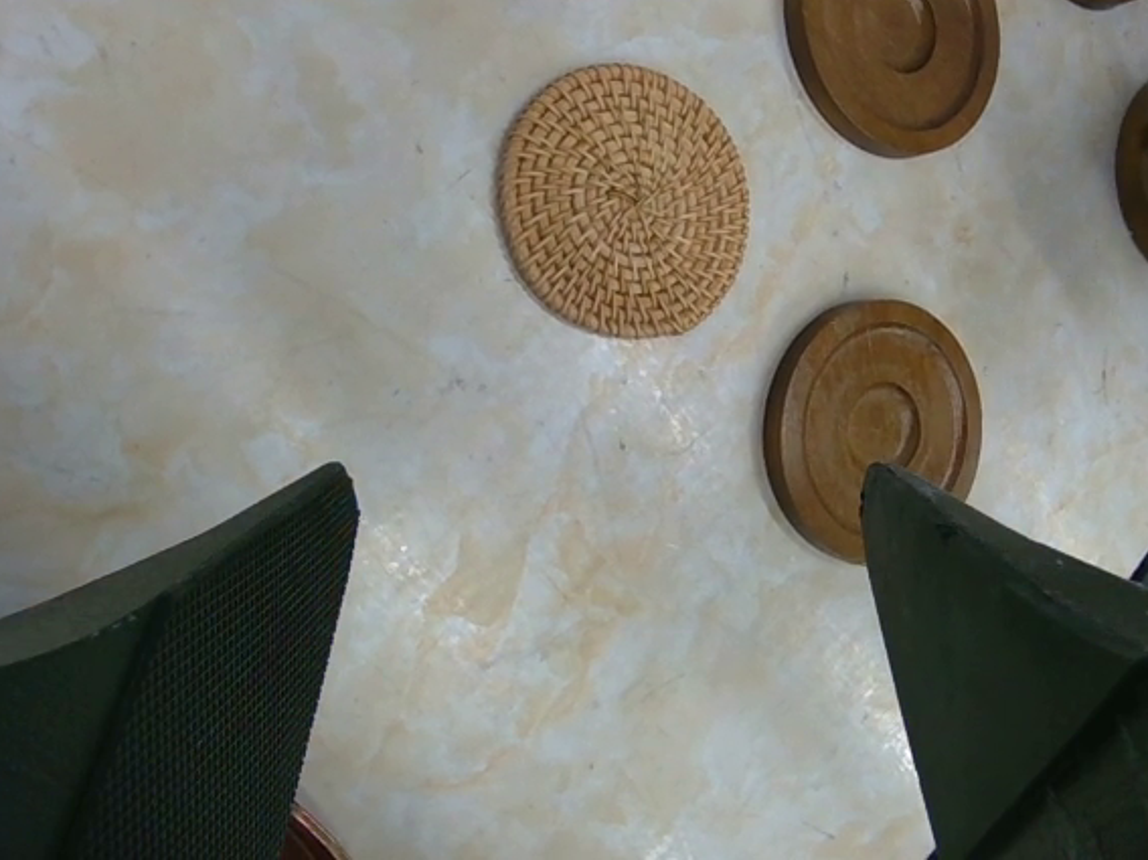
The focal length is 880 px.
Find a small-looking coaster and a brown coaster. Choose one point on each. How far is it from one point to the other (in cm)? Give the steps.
Small-looking coaster: at (620, 173), depth ≈ 31.1 cm
Brown coaster: at (875, 399), depth ≈ 36.1 cm
Gap in the image plane ≈ 13.4 cm
Depth gap = 36.1 − 31.1 = 5.0 cm
Distance = √(gap in the image plane² + depth gap²) = √(13.4² + 5.0²) = 14.3 cm
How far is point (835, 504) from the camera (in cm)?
35.2
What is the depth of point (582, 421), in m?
0.311
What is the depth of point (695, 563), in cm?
33.2
